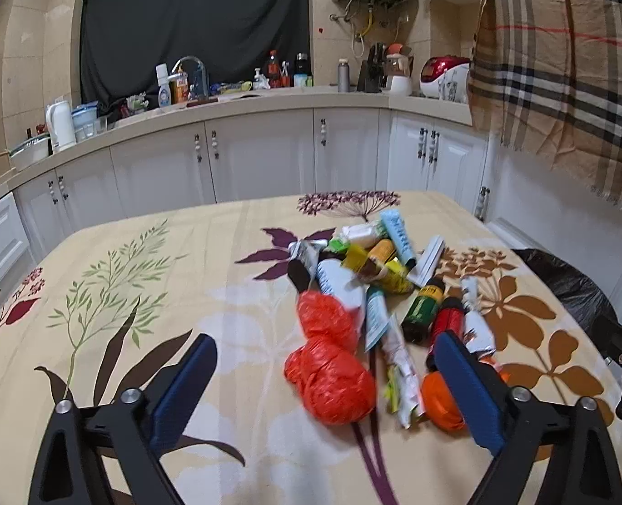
Input: the depth at pixel <188, 181>, in centimeters? A rough figure will do. Number only.
Output: 105
Input: Which would the camera see as farther away: pixel <212, 381> or pixel <539, 243>?
Output: pixel <539, 243>
Input: From the camera's point of view, which is nearer: pixel <184, 347> or pixel <249, 42>?
Output: pixel <184, 347>
Input: Give me the depth of pixel <288, 386>. In centimeters, please. A rough figure will do. Number only.
Output: 18
Input: I'd like the distance from the camera to pixel <266, 234>. In centimeters, please. A rough figure will do. Number only.
Output: 36
